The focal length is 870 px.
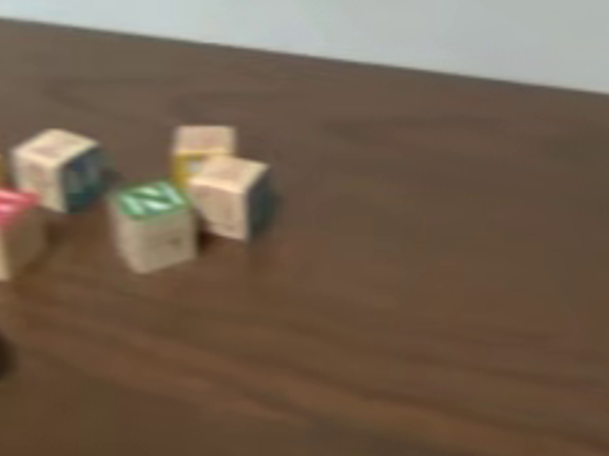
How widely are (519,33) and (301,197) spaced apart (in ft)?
0.71

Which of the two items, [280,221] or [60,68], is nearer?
[280,221]

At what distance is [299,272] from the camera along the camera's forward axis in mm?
417

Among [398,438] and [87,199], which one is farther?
[87,199]

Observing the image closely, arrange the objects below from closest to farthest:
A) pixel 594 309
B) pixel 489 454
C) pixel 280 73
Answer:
pixel 489 454
pixel 594 309
pixel 280 73

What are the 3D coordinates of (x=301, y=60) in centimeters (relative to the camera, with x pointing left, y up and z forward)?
(0.1, 12.2, 62.6)

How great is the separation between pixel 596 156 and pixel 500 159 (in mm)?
59

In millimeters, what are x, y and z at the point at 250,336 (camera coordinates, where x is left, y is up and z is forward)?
(22, -46, 378)

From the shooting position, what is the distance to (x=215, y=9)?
2.088 feet

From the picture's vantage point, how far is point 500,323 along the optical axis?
0.39 metres

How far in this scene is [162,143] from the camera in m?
0.52

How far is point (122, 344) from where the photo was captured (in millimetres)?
374

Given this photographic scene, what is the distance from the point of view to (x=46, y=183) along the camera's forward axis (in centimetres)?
44.8

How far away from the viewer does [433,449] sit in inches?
12.83

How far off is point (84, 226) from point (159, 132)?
10.5cm

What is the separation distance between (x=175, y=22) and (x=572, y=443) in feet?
1.47

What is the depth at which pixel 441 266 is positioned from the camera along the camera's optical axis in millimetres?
420

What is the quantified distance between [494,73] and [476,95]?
0.103ft

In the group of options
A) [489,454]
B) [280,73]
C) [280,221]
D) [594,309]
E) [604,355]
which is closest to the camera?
[489,454]

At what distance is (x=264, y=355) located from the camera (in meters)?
0.37

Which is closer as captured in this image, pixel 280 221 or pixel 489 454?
pixel 489 454

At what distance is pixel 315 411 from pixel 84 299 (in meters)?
0.12

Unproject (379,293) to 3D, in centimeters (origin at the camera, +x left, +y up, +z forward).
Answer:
(-3.6, -3.0, 40.4)
